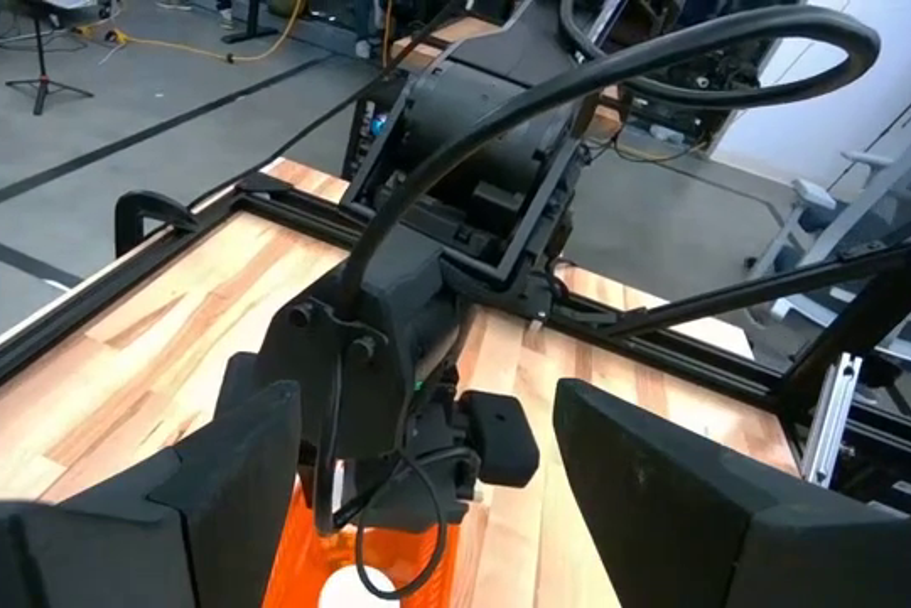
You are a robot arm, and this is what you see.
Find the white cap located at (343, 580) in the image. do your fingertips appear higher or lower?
Higher
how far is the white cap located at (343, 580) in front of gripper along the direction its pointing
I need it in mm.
Roughly 141mm
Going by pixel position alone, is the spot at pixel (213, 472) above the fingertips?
No
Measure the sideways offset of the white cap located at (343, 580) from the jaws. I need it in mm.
Left by 33mm
